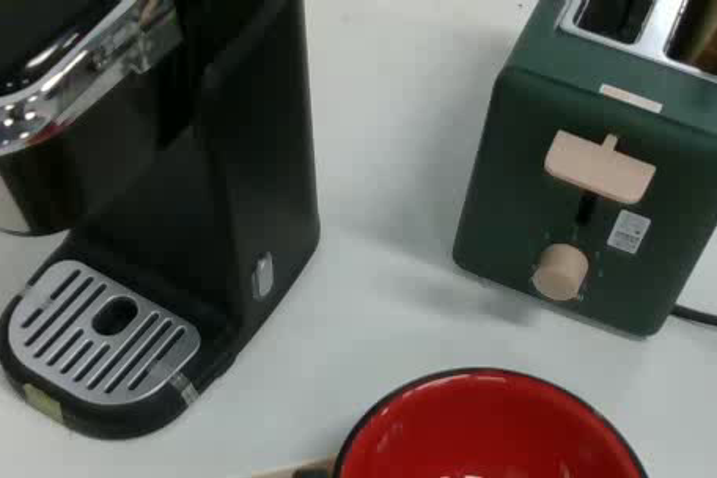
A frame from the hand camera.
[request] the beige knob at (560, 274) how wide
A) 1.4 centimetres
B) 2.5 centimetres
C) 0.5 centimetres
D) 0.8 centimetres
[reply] B)
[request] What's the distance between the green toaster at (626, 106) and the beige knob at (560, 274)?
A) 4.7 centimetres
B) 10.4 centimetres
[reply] B)
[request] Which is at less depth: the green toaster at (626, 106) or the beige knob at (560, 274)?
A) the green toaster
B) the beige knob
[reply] A)
